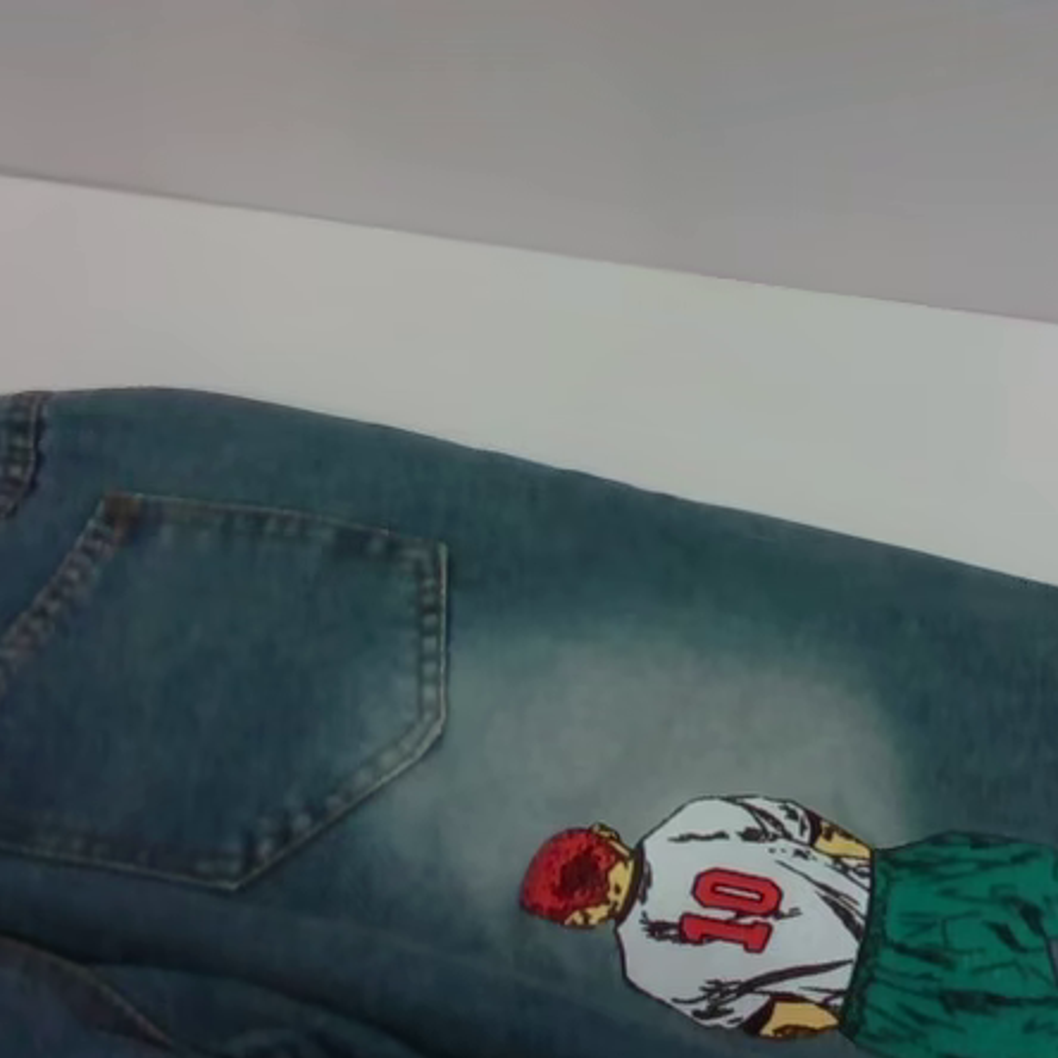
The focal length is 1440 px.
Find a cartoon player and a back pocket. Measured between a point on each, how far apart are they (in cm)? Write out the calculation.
Cartoon player: at (761, 918), depth ≈ 33.7 cm
Back pocket: at (220, 673), depth ≈ 39.6 cm
Offset in the image plane ≈ 15.5 cm
Depth offset = 39.6 − 33.7 = 5.9 cm
Straight-line distance = √(offset in the image plane² + depth offset²) = √(15.5² + 5.9²) = 16.6 cm
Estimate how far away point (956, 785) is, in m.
0.35
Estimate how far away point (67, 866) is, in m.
0.36
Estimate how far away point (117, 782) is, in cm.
37.8
